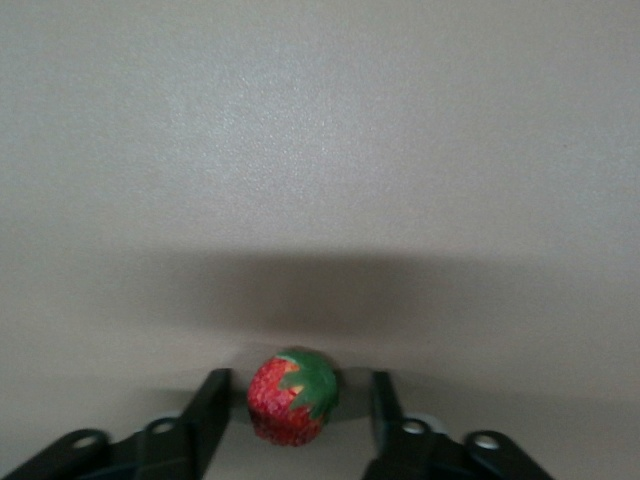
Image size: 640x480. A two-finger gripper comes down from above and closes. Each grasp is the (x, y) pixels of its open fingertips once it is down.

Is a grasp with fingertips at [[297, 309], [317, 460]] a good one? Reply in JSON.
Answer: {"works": true}

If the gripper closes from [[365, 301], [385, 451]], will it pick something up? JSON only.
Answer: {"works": false, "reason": "misses"}

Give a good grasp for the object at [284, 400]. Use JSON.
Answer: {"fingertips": [[221, 380], [366, 396]]}

